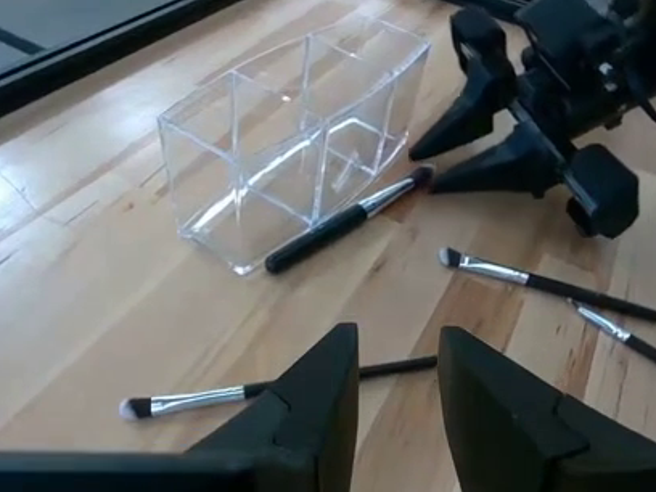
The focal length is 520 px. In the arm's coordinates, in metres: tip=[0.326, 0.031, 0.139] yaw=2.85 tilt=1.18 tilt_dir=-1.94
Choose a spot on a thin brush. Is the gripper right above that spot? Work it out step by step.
Thin brush: pixel (137, 409)
Going straight down, the gripper lands: below the image
Offset right in the image: about -0.087 m
Offset up in the image: about 0.055 m
Image right, in the arm's axes = (cos(yaw), sin(yaw)) = (cos(2.85), sin(2.85)) = (-0.958, 0.287)
Image up, in the arm's axes = (-sin(yaw), cos(yaw)) = (-0.287, -0.958)
Move = offset right * image right + offset up * image up = -0.087 * (-0.958, 0.287) + 0.055 * (-0.287, -0.958) = (0.068, -0.078) m
New position = tip + move = (0.326, 0.031) + (0.068, -0.078) = (0.394, -0.047) m
Length of the move = sqrt(0.068^2 + (-0.078)^2) = 0.103 m
Lined up (within 0.02 m)? 0.103 >= 0.02, so no
